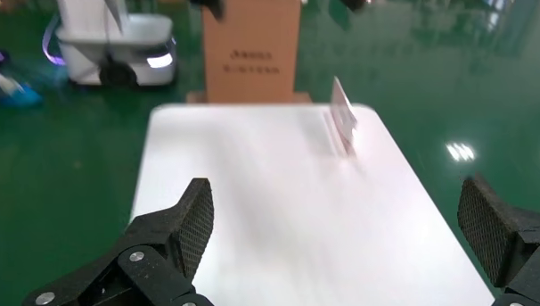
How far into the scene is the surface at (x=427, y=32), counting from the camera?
Its depth is about 3.196 m.
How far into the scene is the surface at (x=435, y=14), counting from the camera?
Its depth is about 3.541 m.
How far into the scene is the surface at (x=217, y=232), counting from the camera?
Its depth is about 0.674 m.
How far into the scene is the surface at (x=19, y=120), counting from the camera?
Its depth is about 1.898 m.
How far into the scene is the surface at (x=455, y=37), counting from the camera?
Its depth is about 3.138 m.
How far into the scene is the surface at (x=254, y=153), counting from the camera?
Its depth is about 0.832 m.
